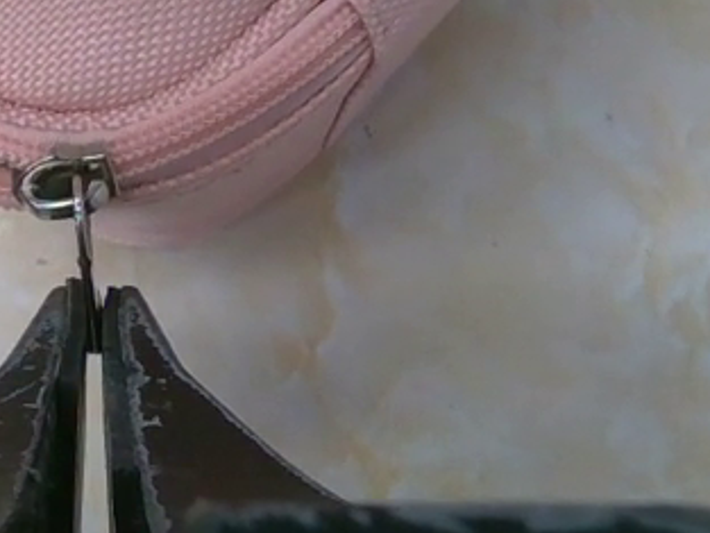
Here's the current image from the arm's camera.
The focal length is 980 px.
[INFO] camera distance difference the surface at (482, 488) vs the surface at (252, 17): 9.3 cm.
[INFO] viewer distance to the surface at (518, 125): 22.2 cm.
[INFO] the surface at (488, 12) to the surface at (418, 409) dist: 8.7 cm.
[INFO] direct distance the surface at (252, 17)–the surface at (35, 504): 7.4 cm.
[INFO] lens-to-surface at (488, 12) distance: 22.2 cm.
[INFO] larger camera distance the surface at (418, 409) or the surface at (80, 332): The surface at (418, 409).
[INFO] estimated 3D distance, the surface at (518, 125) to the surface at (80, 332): 12.6 cm.
